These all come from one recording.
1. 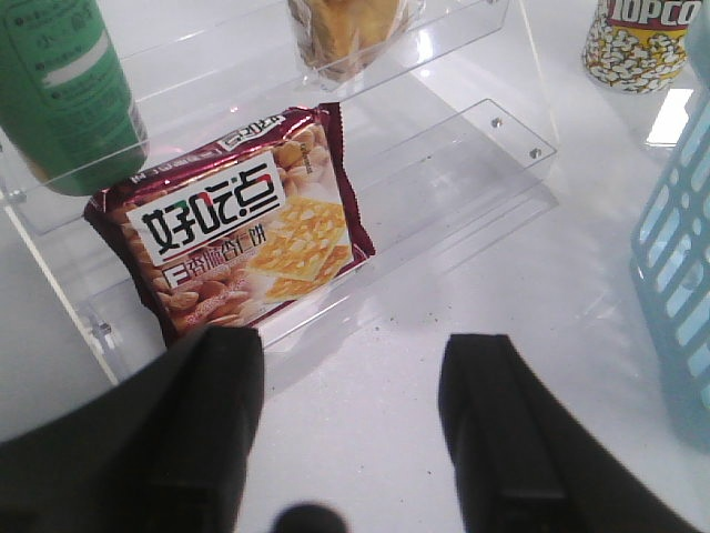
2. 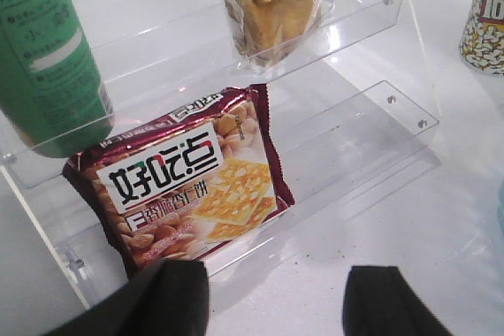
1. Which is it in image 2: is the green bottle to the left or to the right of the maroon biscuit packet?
Left.
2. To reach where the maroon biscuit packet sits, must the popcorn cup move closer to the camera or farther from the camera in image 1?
Closer.
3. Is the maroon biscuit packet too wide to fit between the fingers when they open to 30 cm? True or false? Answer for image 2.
False.
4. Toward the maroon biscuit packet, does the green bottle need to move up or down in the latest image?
Down.
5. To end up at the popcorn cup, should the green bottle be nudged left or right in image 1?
Right.
